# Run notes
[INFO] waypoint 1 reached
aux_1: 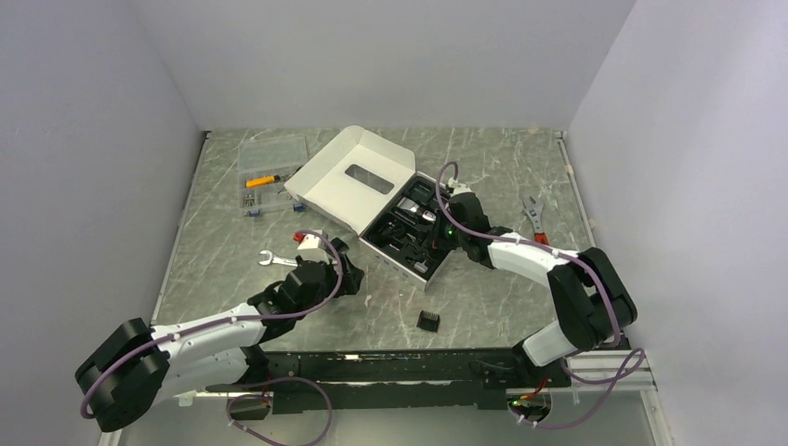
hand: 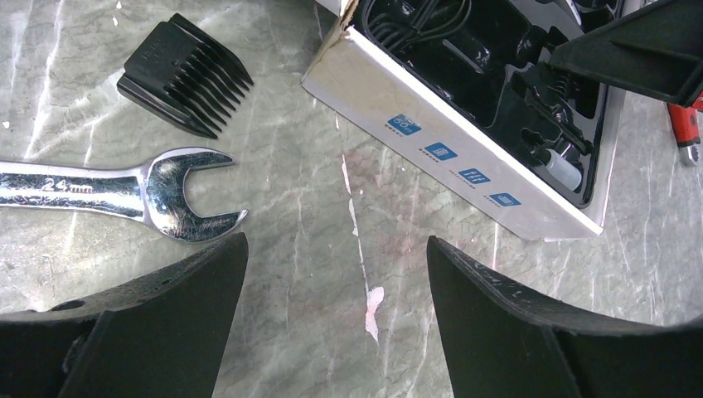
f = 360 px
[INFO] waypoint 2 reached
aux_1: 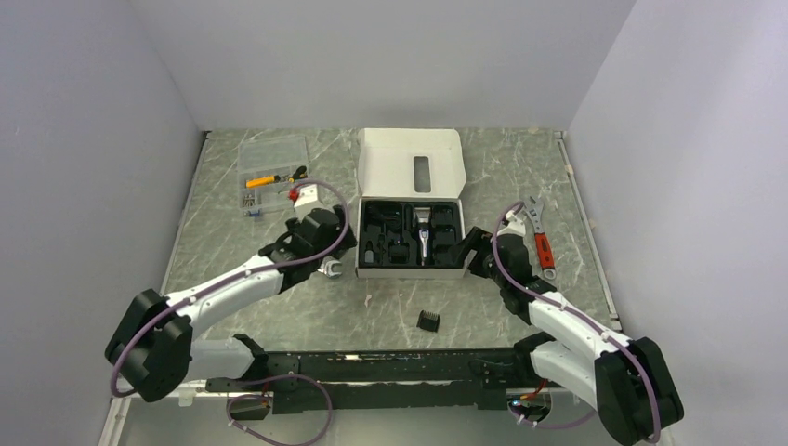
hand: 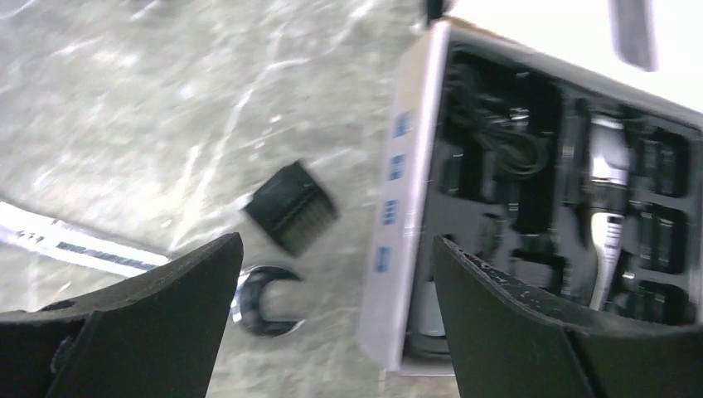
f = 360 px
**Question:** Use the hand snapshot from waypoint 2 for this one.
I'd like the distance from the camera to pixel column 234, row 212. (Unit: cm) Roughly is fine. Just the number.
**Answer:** 23

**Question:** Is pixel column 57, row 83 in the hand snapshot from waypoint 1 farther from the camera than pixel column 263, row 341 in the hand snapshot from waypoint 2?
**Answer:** Nope

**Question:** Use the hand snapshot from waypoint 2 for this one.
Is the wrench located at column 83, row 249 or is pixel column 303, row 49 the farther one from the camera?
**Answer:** pixel column 303, row 49

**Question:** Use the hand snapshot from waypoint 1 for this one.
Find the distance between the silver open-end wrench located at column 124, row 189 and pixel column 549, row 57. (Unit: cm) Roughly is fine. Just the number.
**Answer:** 27

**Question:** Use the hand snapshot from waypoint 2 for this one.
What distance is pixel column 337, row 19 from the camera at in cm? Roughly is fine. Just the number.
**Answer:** 26

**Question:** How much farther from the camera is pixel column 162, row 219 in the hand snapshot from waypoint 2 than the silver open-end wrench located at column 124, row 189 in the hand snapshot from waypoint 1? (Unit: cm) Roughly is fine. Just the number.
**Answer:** 6

